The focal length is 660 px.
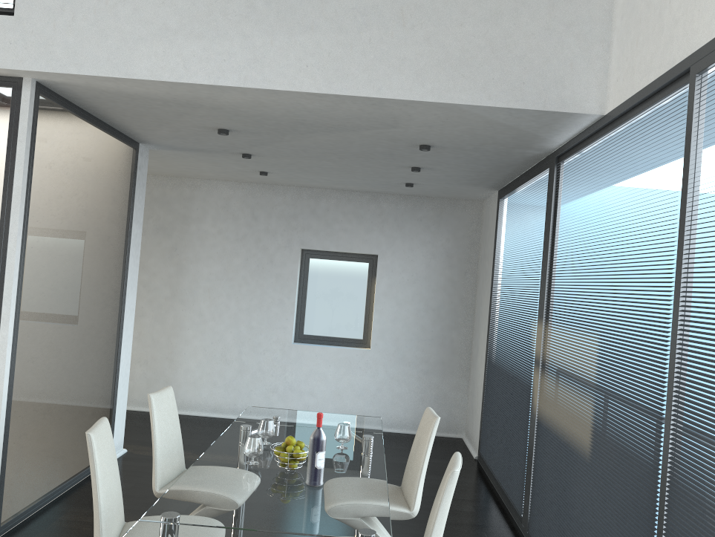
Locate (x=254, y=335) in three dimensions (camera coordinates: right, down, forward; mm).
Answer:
(-1181, 765, 7542)

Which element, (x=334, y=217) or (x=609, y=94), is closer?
(x=609, y=94)

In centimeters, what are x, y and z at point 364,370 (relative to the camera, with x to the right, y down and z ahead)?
(8, 116, 751)

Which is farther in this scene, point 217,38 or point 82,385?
point 82,385

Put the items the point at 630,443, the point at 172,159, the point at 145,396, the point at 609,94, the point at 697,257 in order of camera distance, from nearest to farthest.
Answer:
the point at 697,257, the point at 630,443, the point at 609,94, the point at 172,159, the point at 145,396

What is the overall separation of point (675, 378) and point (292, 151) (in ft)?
11.9

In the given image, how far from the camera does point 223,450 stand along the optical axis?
11.3 feet

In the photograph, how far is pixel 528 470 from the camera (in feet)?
15.2

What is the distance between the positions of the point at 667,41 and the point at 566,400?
204cm

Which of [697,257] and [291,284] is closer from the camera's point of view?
[697,257]

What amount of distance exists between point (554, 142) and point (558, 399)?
168 centimetres

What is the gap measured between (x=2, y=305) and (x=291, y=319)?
156 inches

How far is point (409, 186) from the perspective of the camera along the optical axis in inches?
260

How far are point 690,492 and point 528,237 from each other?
3079 millimetres

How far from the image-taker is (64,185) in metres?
4.37

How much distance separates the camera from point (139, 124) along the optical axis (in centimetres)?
488

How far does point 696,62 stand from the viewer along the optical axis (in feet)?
8.53

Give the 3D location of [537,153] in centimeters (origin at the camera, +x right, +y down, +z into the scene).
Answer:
(130, -83, 474)

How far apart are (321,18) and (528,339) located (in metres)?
2.78

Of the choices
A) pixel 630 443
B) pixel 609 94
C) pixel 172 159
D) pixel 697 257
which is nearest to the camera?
pixel 697 257

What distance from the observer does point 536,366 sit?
15.2ft

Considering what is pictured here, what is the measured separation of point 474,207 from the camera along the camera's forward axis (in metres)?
7.53

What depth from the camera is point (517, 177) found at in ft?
18.9
